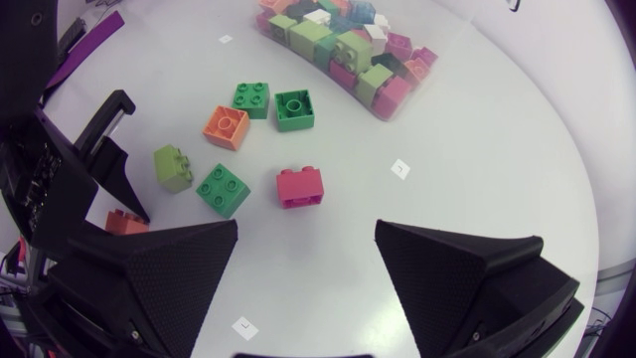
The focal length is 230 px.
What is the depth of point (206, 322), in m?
0.142
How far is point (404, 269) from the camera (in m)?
0.083
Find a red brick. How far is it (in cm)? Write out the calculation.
Pixel: (300, 186)
Edges: (277, 190), (322, 183)
Span in pixels = sqrt((322 - 277)**2 + (190 - 183)**2) = 46 px
Physical span ~ 3.2 cm
Distance = focal length * physical span / span in pixels = 230 * 3.2 / 46 = 16.0 cm
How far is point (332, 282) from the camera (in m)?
0.161
